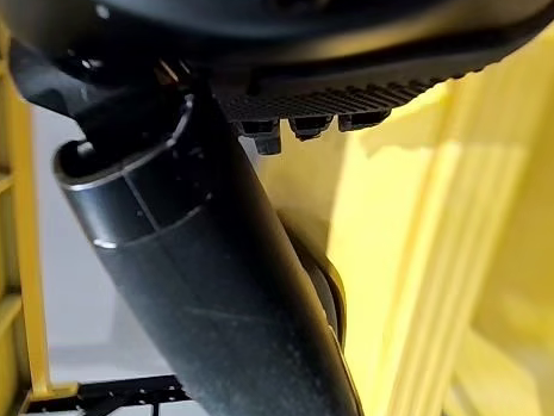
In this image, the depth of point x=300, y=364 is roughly 7 cm.
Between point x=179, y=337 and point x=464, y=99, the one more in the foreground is point x=179, y=337.
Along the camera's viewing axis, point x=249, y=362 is 7 cm out.
